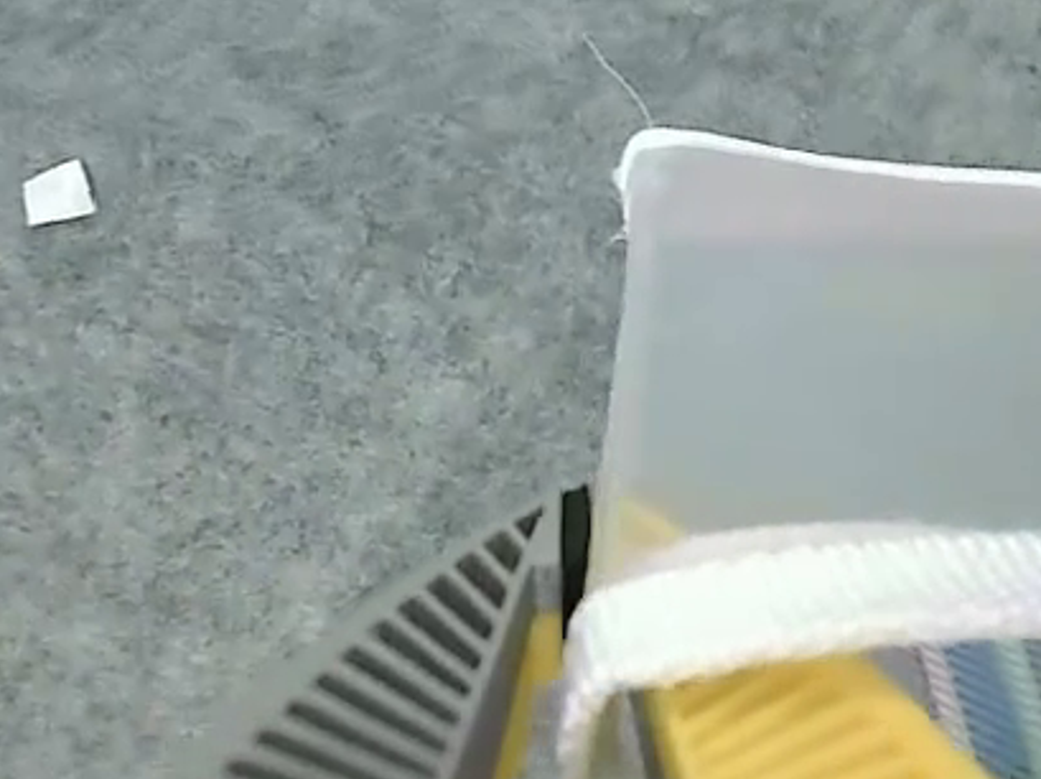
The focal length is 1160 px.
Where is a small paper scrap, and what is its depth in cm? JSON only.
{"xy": [62, 194], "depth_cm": 26.0}
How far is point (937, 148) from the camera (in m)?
0.282
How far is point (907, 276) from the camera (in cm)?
27.6
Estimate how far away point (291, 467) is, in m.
0.270
